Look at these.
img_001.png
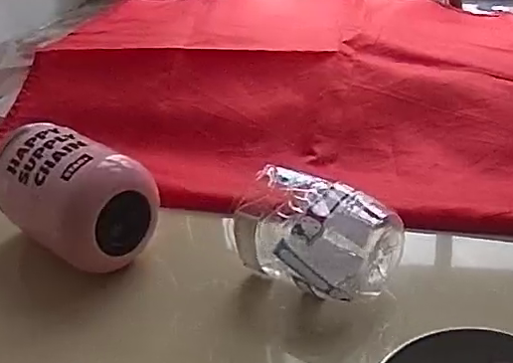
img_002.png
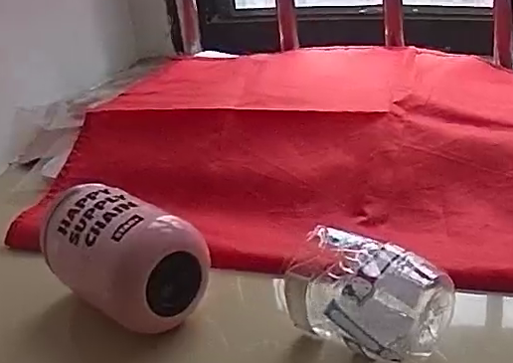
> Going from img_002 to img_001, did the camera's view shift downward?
yes
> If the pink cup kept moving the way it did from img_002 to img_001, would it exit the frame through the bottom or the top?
the top
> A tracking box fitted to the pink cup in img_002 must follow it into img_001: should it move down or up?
up
